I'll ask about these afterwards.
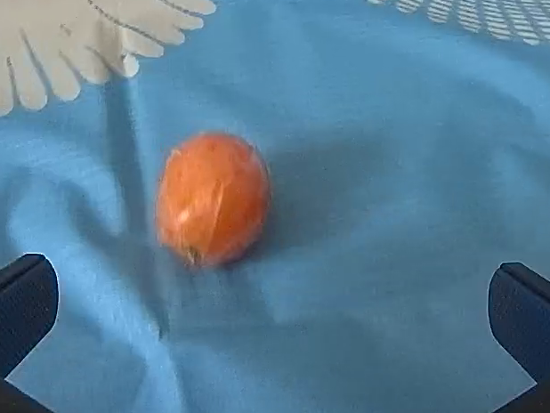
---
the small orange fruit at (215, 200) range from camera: 0.194 meters
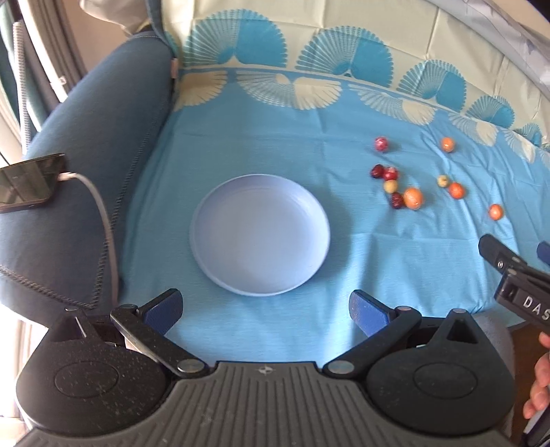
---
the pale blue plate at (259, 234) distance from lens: 0.387 meters
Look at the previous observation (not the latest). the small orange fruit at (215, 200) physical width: 0.035 meters
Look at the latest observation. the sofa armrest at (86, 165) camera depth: 0.282 meters
